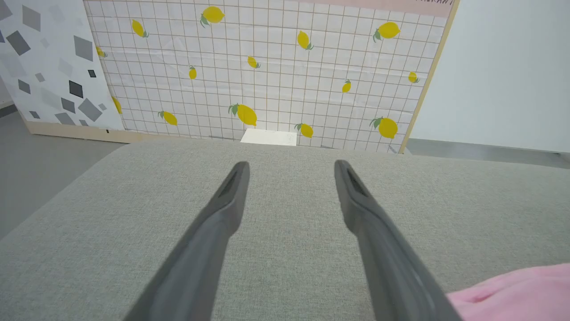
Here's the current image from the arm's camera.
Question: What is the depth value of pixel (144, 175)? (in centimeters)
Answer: About 31.7 cm.

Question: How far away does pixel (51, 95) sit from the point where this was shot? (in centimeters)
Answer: About 90.6 cm.

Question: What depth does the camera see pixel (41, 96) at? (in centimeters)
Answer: About 91.0 cm.

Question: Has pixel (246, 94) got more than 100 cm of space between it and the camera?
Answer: Nope.

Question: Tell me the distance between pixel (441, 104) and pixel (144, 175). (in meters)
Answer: About 1.205 m.

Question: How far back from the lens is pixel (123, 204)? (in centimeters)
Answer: About 26.7 cm.

